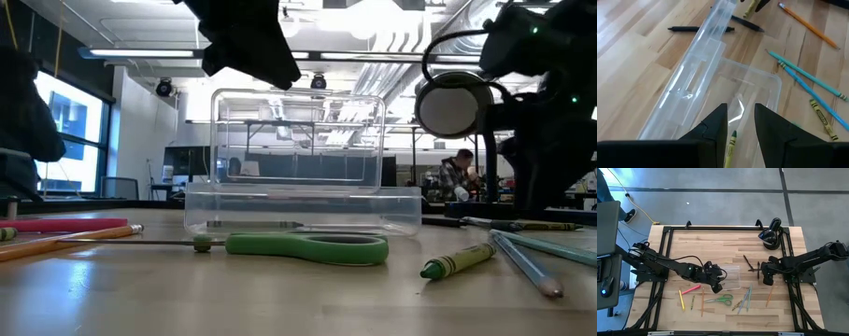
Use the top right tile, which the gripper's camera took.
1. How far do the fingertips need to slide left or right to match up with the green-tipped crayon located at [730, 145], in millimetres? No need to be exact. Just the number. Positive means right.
-9
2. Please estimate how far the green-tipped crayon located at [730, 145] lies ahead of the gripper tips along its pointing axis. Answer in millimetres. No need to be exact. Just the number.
95
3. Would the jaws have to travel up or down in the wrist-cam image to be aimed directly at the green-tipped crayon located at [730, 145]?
down
